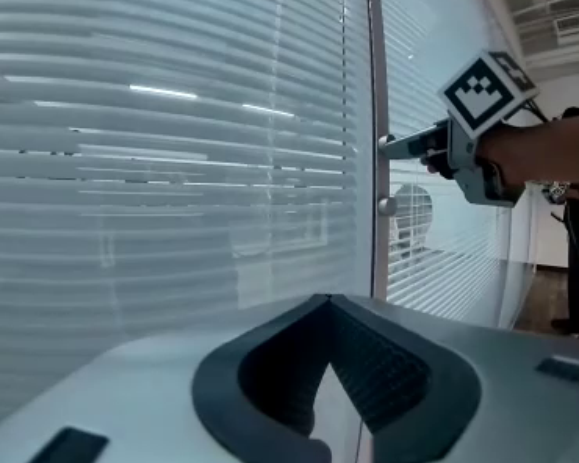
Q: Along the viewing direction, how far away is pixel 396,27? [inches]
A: Pixel 396,27 sits about 12.8 inches away.
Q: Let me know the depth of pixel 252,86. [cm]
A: 22.8 centimeters, roughly.
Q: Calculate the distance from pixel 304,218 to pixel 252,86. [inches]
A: 6.5 inches
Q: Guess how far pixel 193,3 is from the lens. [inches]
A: Close to 6.9 inches.
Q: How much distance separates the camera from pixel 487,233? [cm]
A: Looks like 68.0 centimeters.
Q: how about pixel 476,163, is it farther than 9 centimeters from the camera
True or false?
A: True
